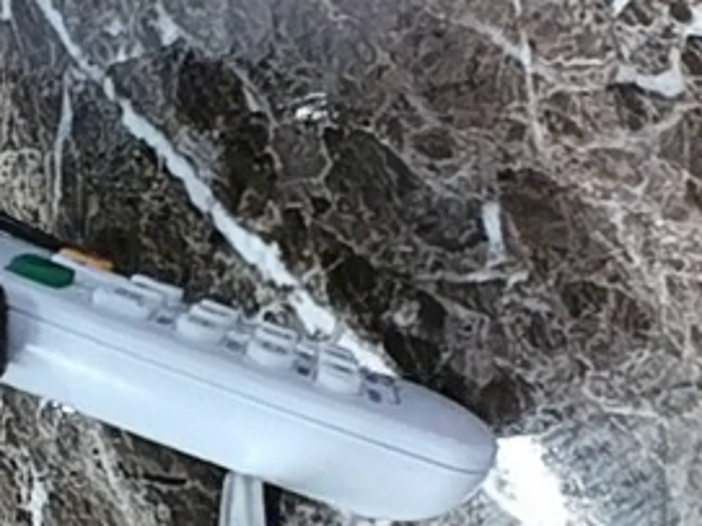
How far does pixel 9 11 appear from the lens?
9.44 inches

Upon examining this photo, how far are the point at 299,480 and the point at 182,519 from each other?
10.2cm

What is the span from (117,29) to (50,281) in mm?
106

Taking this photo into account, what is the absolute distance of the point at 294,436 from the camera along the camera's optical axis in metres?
0.126

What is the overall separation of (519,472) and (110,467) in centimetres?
12.1

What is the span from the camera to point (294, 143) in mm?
185

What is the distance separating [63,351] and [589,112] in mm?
95

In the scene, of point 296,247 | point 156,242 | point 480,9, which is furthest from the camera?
point 156,242

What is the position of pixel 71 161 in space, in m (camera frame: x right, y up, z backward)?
(-0.075, 0.027, -0.229)

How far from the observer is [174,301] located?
5.42 inches

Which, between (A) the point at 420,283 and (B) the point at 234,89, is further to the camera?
(B) the point at 234,89

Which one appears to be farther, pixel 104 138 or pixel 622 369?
pixel 104 138

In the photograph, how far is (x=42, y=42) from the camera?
0.760 feet

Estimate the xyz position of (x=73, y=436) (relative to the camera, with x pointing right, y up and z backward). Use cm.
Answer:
(-7.9, -5.0, -24.1)

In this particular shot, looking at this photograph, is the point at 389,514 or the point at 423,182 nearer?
the point at 389,514

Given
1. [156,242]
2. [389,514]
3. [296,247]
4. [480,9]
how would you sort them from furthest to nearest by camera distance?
[156,242] > [296,247] > [480,9] > [389,514]

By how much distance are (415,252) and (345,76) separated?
0.125 ft

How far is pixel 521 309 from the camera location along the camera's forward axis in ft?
0.525

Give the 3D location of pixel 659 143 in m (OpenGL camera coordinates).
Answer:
(0.052, 0.020, -0.142)

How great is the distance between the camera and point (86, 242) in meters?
0.229

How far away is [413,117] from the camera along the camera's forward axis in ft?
0.553

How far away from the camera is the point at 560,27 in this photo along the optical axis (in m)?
0.150

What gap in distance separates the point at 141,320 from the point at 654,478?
9.2cm
